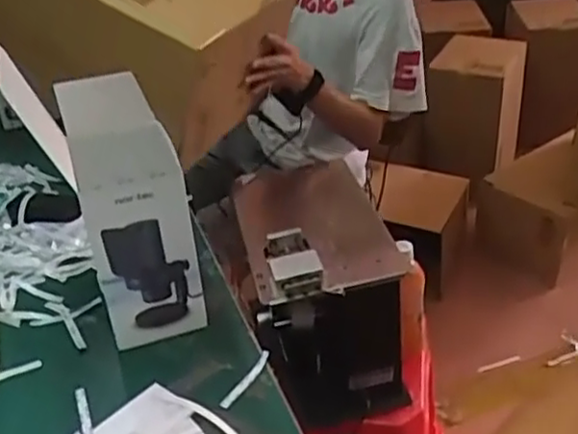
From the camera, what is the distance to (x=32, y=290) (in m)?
0.97

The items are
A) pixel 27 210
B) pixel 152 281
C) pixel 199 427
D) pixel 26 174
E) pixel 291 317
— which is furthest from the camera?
pixel 26 174

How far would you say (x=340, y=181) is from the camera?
1221 millimetres

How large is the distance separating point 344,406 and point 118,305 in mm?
431

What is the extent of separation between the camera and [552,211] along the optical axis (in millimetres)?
1982

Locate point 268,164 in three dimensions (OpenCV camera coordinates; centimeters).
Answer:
(-4.7, -12.3, 158.2)

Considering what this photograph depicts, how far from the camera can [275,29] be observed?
1.08 metres

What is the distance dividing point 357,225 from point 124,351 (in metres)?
0.61

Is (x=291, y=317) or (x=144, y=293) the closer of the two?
(x=144, y=293)

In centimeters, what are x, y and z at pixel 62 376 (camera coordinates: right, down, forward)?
(-27.6, 19.5, 83.5)

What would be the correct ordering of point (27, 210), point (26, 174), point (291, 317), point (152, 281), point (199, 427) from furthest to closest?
point (26, 174), point (27, 210), point (291, 317), point (152, 281), point (199, 427)

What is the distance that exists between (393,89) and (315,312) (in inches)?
22.35

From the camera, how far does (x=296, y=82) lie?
1.24 m

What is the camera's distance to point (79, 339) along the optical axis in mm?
875

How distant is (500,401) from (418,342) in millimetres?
703

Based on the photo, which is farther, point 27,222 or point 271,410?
point 27,222

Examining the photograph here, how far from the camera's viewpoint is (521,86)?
2.24 m

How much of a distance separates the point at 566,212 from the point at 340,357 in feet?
3.92

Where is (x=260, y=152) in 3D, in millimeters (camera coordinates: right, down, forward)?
(-67, -149, 1575)

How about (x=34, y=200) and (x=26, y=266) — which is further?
(x=34, y=200)

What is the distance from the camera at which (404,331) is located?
3.739 ft

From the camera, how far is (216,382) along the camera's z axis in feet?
2.62

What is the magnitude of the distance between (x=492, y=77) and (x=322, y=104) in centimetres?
106.0
